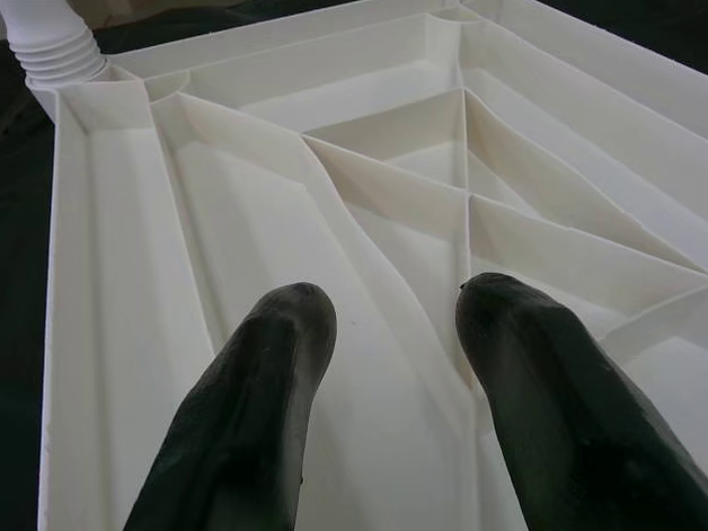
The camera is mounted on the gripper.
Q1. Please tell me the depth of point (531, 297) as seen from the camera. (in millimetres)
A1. 81mm

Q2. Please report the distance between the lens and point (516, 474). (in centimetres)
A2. 8cm

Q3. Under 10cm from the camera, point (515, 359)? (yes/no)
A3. Yes

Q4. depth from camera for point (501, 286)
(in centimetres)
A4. 9cm

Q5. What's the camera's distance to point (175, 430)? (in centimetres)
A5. 6cm

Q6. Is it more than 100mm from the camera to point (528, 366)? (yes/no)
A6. No

